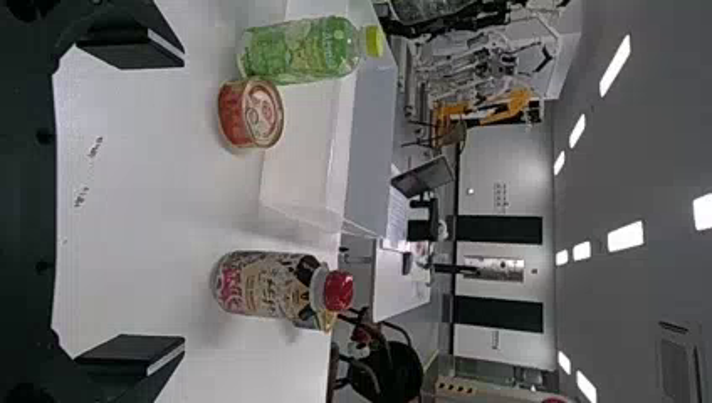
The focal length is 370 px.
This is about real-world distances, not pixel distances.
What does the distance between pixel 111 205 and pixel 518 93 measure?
6434mm

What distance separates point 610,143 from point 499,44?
2.321 m

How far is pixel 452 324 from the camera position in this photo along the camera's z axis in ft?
27.251

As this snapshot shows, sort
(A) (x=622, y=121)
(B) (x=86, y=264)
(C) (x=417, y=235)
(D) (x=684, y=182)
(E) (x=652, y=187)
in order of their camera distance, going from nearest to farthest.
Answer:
(B) (x=86, y=264)
(C) (x=417, y=235)
(D) (x=684, y=182)
(E) (x=652, y=187)
(A) (x=622, y=121)

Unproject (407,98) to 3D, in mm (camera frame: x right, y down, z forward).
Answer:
(554, -1238, 4439)

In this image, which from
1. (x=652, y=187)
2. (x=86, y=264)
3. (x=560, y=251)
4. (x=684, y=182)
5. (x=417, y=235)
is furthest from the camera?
(x=560, y=251)

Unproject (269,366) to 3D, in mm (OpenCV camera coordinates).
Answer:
(-113, 206, 447)

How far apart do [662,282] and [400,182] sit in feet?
12.256

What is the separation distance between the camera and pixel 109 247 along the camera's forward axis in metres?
0.254

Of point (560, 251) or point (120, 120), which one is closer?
point (120, 120)

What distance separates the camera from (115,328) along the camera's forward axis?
258mm

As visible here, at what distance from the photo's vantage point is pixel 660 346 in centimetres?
355.2

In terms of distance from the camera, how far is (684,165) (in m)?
3.334

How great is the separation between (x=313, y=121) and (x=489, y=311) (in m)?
8.678

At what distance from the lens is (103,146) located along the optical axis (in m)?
0.248

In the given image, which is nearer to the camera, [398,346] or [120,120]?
[120,120]

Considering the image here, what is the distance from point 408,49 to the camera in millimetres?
4360

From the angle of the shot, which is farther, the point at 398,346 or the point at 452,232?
the point at 452,232

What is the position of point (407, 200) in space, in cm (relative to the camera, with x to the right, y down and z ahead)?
(20.1, 0.4, 161.2)

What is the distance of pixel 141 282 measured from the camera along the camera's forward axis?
0.279 metres

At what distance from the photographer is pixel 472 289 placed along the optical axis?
830.5 cm

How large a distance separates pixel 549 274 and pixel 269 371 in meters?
8.493

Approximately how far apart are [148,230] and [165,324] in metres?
0.081
